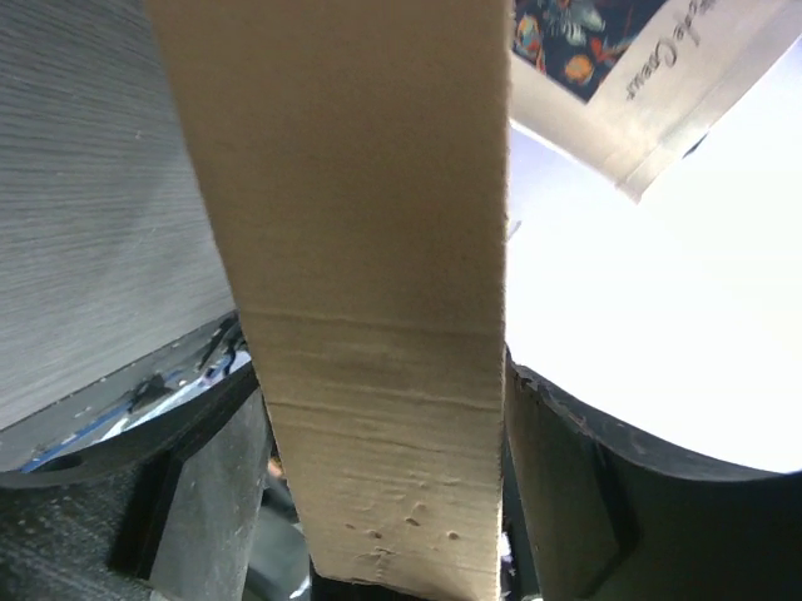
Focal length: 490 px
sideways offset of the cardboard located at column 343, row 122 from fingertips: left by 0.5 cm
